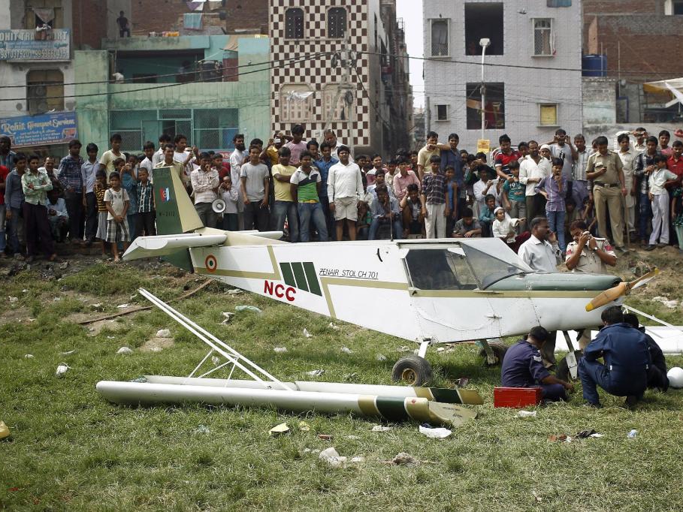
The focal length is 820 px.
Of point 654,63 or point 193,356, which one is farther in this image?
point 654,63

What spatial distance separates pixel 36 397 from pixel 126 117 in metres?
25.3

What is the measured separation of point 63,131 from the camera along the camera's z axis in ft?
106

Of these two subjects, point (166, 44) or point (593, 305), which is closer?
point (593, 305)

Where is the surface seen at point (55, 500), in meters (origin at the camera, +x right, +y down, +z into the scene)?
(-2.13, 1.82, 6.12)

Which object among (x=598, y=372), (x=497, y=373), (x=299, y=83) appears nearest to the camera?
(x=598, y=372)

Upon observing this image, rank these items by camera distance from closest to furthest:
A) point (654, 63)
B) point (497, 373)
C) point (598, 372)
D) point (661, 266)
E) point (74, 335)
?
point (598, 372) → point (497, 373) → point (74, 335) → point (661, 266) → point (654, 63)

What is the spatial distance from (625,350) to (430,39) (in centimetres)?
2722

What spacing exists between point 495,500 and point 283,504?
1.50 m

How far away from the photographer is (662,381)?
8410 mm

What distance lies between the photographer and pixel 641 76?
129ft

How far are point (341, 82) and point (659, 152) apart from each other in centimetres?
1699

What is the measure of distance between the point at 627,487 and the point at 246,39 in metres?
28.8

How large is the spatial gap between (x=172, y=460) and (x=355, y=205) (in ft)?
28.1

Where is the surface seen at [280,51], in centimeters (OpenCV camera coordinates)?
(-232, -780, 3130)

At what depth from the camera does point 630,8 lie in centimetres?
4651

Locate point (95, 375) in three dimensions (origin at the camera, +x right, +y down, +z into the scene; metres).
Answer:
(-3.01, 1.46, 10.04)

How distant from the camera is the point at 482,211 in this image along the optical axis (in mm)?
14950

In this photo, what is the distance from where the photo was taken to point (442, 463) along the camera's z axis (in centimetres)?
651

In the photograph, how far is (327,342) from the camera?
12.0 meters

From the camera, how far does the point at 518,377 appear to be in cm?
833

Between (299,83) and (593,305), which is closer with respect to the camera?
(593,305)

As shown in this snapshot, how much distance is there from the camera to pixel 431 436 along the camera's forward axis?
7.28 m
